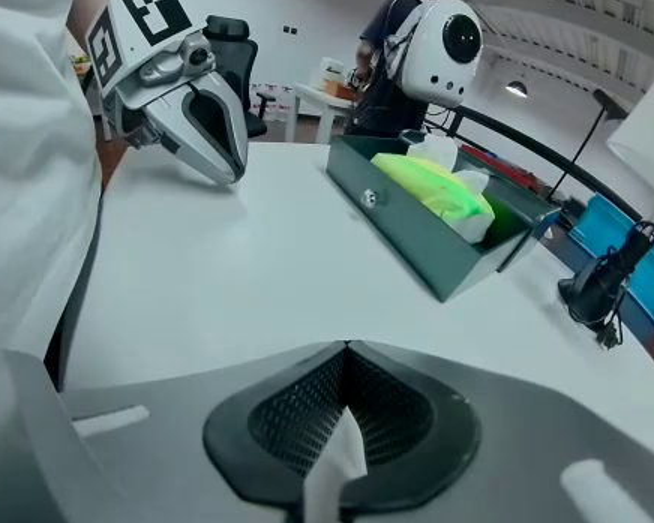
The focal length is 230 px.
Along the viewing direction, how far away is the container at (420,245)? roughly 19.0 centimeters
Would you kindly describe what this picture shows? A gripper's view of a white table holding a dark green open drawer-like box with a bright yellow-green and white pack inside, with another robotic gripper at the upper left, a black corded object at the right, and a person and an office chair in the background.
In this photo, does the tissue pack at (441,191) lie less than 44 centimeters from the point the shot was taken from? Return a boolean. true
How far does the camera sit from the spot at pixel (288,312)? roughly 15.2 centimeters
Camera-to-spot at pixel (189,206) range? roughly 20.6 centimeters
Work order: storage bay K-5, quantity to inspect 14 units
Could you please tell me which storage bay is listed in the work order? The storage bay listed is K-5.
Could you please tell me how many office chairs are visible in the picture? There is one office chair visible.
